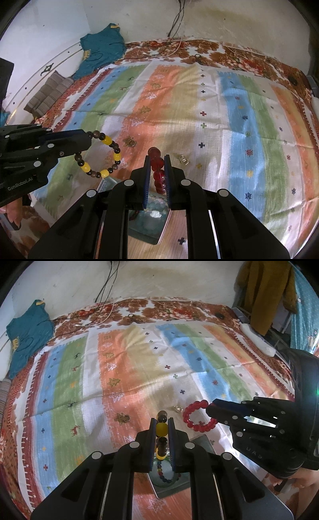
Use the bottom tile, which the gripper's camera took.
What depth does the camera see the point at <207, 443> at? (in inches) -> Around 8.8 in.
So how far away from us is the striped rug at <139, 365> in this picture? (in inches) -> Maybe 16.2 in.
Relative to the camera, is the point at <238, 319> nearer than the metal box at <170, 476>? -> No.
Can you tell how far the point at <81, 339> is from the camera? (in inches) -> It's 18.4 in away.
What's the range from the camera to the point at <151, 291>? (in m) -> Estimated at 0.710 m.
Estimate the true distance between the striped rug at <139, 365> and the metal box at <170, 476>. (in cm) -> Around 35.2 cm, point to point.
